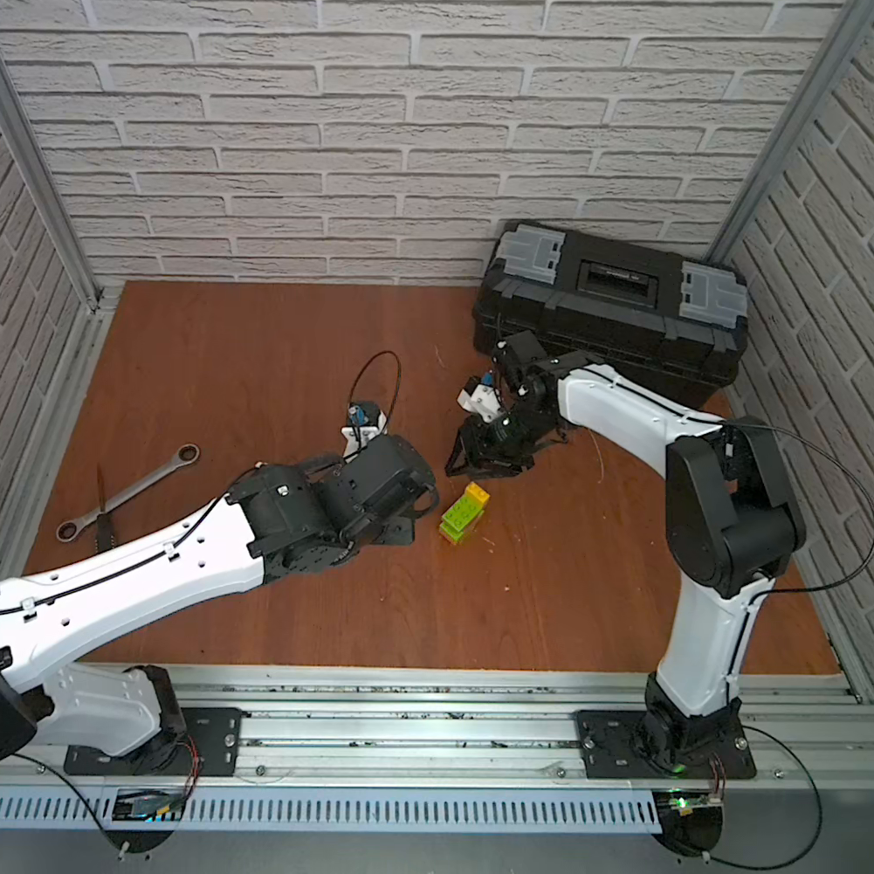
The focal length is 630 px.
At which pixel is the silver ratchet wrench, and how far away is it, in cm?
(80, 522), 92.9 cm
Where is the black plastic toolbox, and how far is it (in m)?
(547, 295), 0.998 m
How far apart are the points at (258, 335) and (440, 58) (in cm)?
56.5
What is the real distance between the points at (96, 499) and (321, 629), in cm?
39.0
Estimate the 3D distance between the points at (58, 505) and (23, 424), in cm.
16.9
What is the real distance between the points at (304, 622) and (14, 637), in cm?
49.6
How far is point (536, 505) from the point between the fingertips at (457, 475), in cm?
14.1
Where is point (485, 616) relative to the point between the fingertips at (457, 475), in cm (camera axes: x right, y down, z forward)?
2.9, 17.9, -6.7
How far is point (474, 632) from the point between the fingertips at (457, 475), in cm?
21.1
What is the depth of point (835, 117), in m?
0.90
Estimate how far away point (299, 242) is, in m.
1.18
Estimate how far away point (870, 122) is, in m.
0.84
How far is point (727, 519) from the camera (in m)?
0.52
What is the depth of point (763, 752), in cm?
75.9
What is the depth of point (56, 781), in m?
0.72
